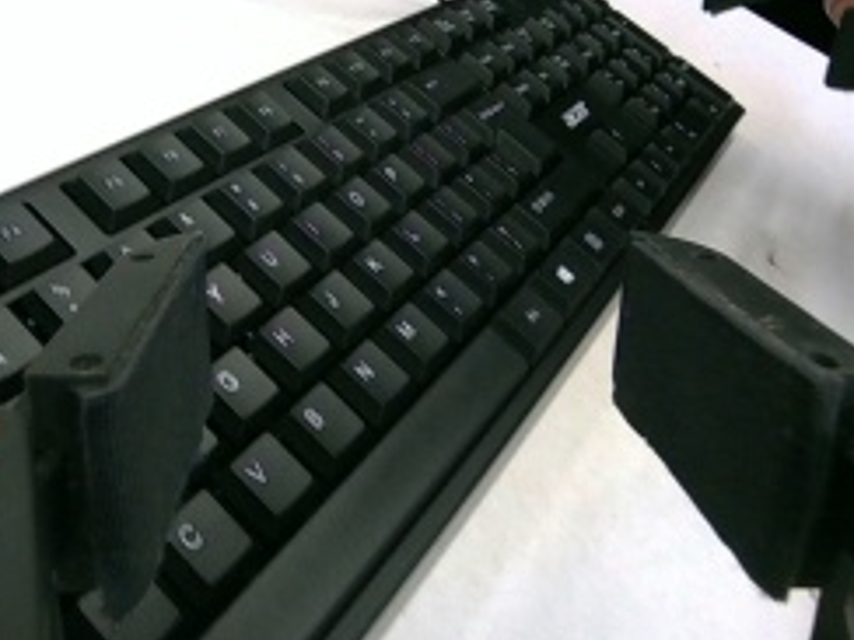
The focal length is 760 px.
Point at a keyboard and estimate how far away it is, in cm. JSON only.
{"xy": [411, 190], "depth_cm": 23.2}
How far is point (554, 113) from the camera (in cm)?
29.9
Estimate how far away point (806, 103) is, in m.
0.44
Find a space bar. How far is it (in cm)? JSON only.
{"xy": [278, 617], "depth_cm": 14.2}
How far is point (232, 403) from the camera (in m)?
0.16
